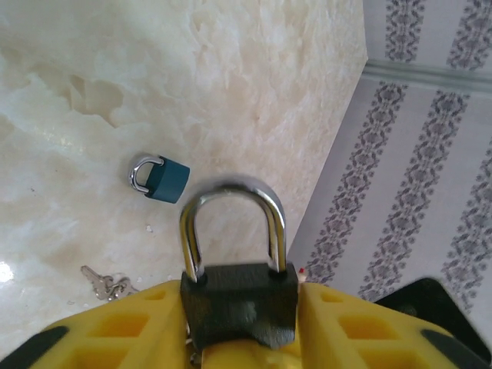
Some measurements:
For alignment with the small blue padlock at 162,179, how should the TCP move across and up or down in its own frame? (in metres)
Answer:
The gripper should go 0.068 metres to the left and 0.035 metres down.
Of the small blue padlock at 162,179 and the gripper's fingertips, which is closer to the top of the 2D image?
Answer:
The small blue padlock at 162,179 is nearer the top of the 2D image than the gripper's fingertips.
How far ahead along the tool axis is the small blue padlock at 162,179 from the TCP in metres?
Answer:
0.163 metres from the fingertips.
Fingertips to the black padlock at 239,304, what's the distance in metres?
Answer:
About 0.014 metres.
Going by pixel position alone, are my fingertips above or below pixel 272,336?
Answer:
In the picture, the fingertips are above pixel 272,336.
